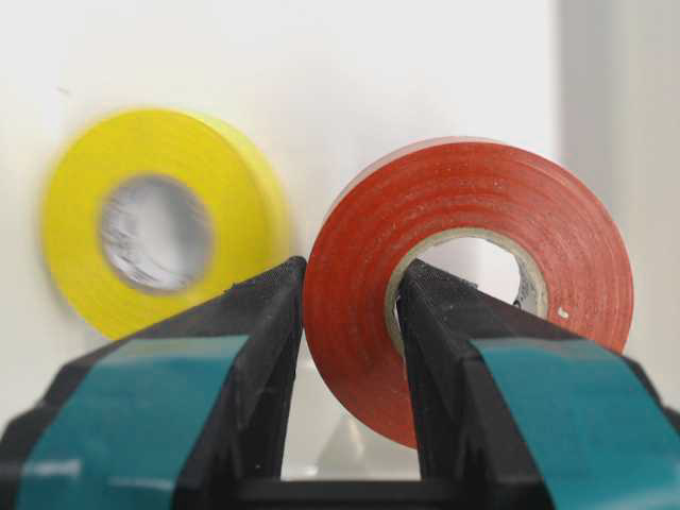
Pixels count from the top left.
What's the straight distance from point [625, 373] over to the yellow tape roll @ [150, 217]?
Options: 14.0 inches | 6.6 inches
6.6 inches
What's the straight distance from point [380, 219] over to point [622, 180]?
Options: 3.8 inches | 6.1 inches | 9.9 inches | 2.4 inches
3.8 inches
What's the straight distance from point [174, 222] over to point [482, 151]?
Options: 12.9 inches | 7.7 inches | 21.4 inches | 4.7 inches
4.7 inches
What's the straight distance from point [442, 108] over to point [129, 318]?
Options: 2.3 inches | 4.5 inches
4.5 inches
